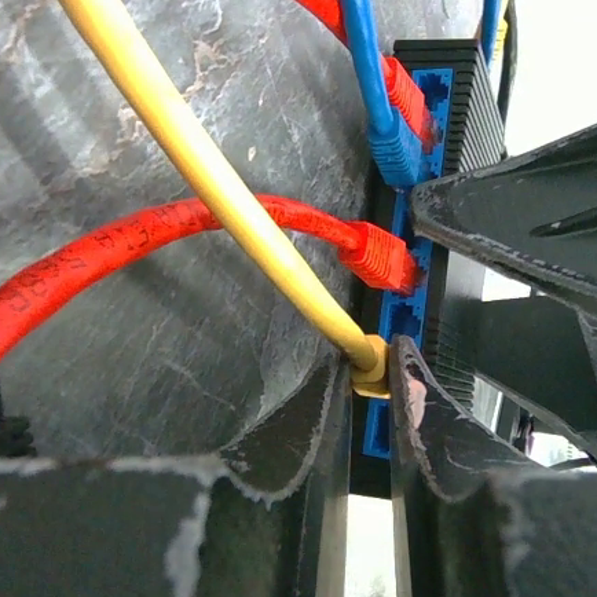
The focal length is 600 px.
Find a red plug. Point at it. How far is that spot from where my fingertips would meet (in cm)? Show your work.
Where the fingertips would meet: pixel (369, 346), depth: about 14.9 cm
Red plug: pixel (381, 262), depth: about 15.1 cm
Forward = object depth - fingertip depth = 15.1 - 14.9 = 0.2 cm
Right of the fingertips: about 0.3 cm
Down from the fingertips: about -2.1 cm
Straight-line distance = sqrt(forward^2 + right^2 + down^2) = sqrt(0.2^2 + 0.3^2 + (-2.1)^2) = 2.1 cm
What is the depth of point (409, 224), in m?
0.177
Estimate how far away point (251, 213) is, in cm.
8.6
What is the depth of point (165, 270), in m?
0.105
